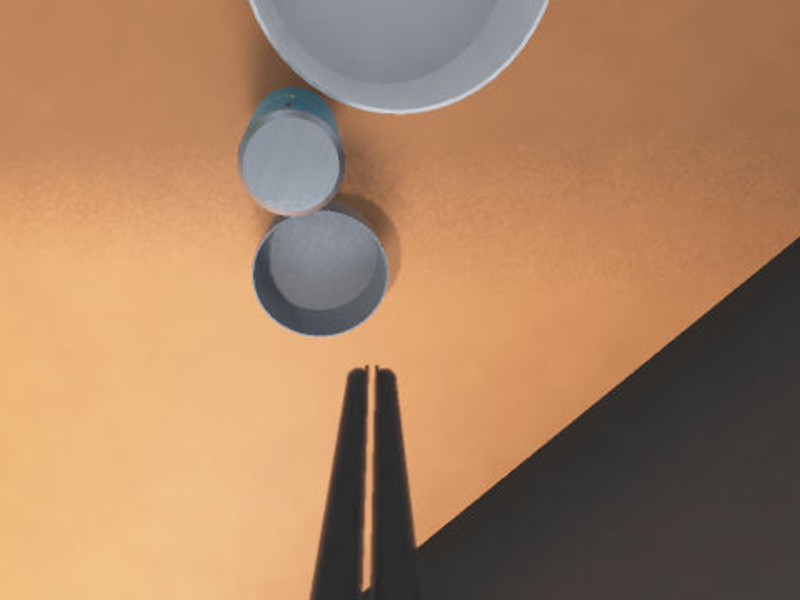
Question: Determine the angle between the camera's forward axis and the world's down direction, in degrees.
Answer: 26

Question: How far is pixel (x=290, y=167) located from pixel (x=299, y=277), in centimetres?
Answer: 17.0

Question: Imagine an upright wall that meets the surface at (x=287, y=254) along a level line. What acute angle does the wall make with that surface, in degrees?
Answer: 90

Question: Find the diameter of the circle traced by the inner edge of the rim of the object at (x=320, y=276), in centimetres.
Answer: 10.4

